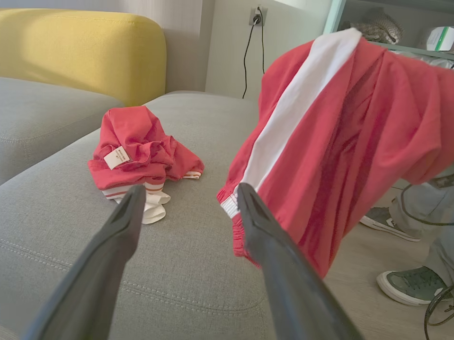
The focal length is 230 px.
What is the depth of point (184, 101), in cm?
93.7
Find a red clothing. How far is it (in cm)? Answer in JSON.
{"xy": [374, 117], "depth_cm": 14.7}
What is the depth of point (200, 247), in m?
0.33
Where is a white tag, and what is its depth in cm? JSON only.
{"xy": [117, 157], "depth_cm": 34.5}
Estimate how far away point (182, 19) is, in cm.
111.7
